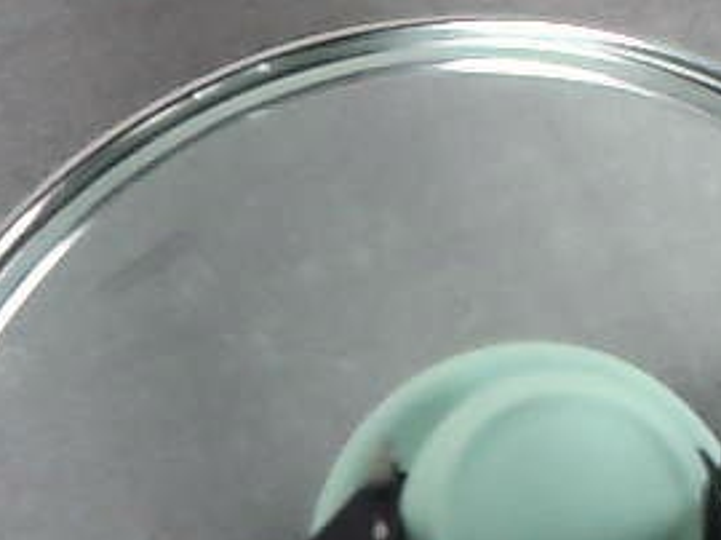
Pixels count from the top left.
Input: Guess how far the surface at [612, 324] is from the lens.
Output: It's 40.3cm away.
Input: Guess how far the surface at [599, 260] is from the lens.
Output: It's 40.4cm away.
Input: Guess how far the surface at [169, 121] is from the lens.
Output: It's 16.4cm away.
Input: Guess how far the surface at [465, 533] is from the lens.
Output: It's 10.7cm away.
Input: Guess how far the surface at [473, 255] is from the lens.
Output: It's 42.2cm away.
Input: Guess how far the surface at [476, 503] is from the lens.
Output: It's 10.8cm away.
